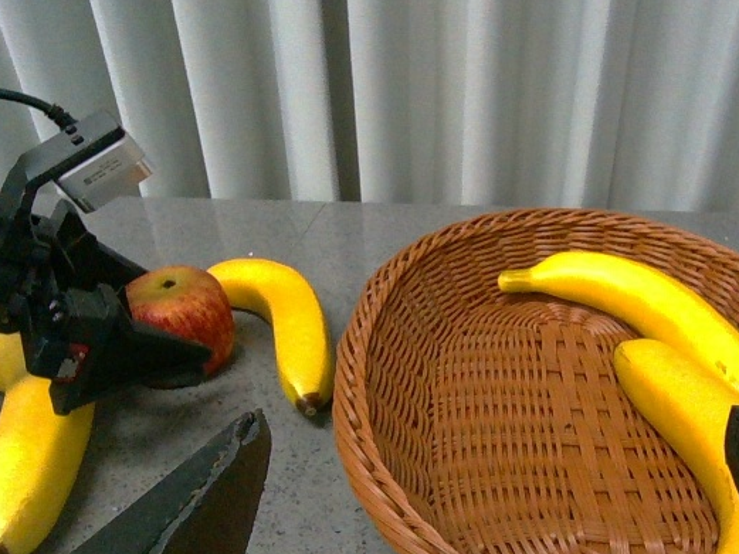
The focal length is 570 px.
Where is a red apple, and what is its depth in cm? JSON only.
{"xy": [180, 299], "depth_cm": 33.5}
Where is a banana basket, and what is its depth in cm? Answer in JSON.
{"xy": [501, 459], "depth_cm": 28.4}
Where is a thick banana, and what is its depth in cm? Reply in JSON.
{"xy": [624, 288], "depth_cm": 37.2}
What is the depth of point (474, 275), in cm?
40.6
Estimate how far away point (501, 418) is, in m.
0.309
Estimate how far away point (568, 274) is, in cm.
39.2
